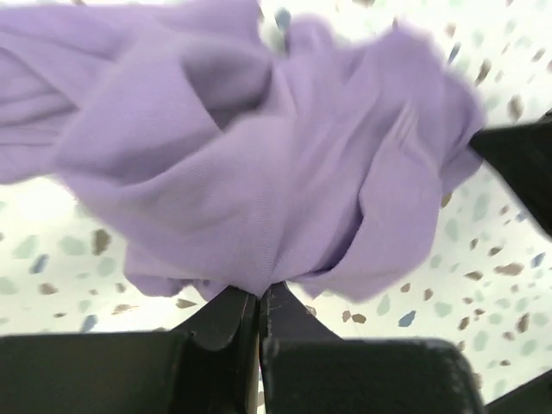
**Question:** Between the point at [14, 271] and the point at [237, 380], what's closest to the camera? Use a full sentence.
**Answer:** The nearer to the camera, of the point at [14, 271] and the point at [237, 380], is the point at [237, 380].

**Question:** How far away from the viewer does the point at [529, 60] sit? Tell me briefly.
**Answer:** The point at [529, 60] is at a depth of 307 millimeters.

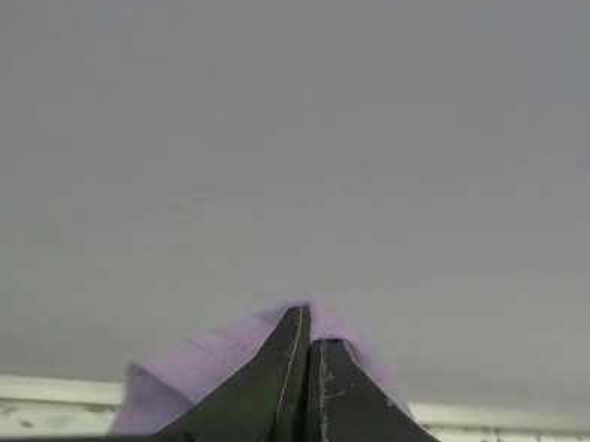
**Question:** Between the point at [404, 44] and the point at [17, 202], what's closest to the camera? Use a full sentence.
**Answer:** The nearer to the camera, of the point at [404, 44] and the point at [17, 202], is the point at [404, 44].

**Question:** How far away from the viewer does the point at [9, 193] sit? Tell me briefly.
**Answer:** The point at [9, 193] is at a depth of 386 millimeters.

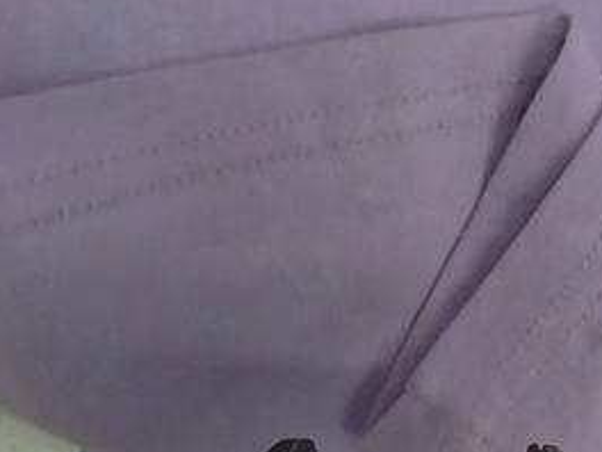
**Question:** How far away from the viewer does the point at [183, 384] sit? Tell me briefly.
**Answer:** The point at [183, 384] is at a depth of 174 millimeters.

